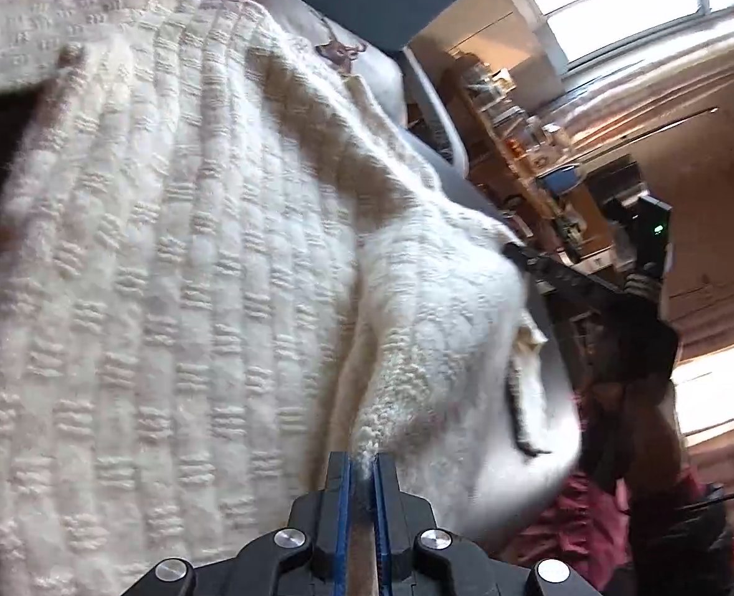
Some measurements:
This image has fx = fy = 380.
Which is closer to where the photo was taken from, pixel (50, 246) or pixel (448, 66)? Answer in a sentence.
Pixel (50, 246) is closer to the camera.
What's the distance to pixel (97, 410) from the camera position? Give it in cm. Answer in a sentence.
That's 10.9 centimeters.
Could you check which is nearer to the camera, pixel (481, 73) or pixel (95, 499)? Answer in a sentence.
Pixel (95, 499) is the nearer one.
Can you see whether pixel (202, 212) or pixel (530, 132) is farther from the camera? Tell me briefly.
Pixel (530, 132).
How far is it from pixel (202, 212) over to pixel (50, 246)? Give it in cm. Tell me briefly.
7.9 centimeters
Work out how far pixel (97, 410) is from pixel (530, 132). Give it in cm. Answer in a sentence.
I get 149.7 centimeters.
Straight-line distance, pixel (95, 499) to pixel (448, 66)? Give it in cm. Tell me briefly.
Straight line: 154.5 centimeters.
